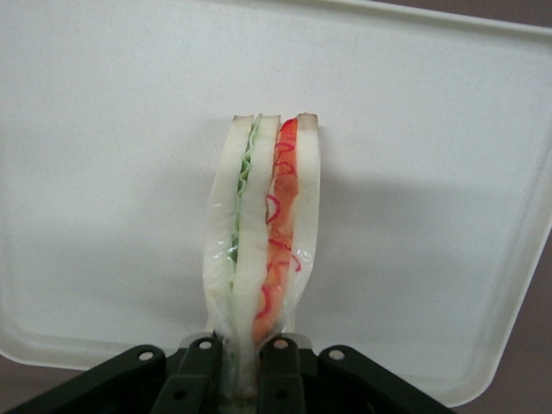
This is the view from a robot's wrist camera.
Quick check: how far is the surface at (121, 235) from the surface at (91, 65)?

Best guess: 0.108m.

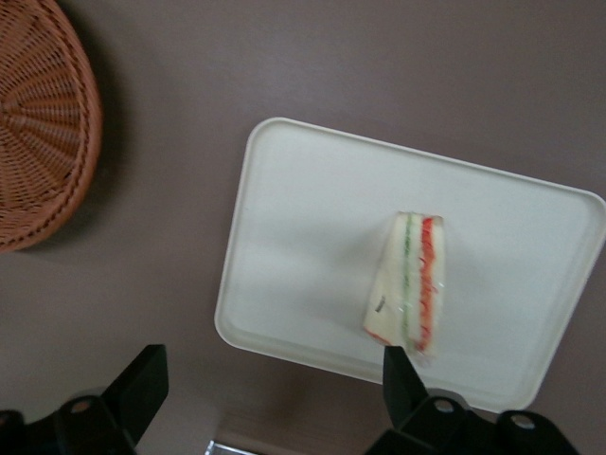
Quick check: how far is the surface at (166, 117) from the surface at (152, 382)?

Best guess: 0.326m.

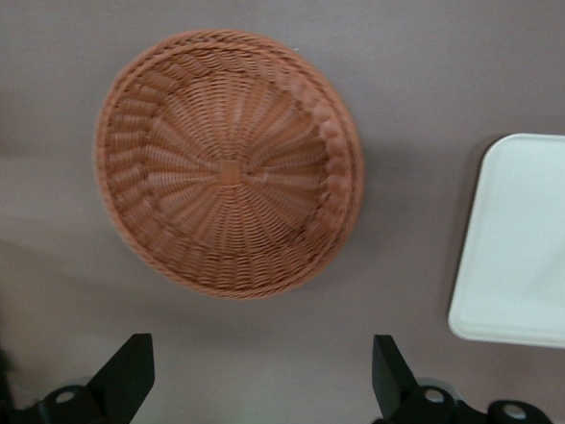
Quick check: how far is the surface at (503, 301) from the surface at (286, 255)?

Best guess: 0.284m.

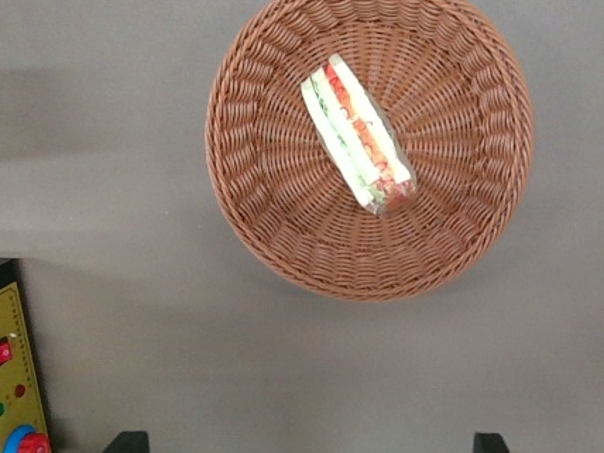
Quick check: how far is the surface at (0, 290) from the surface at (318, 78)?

Best guess: 0.393m.

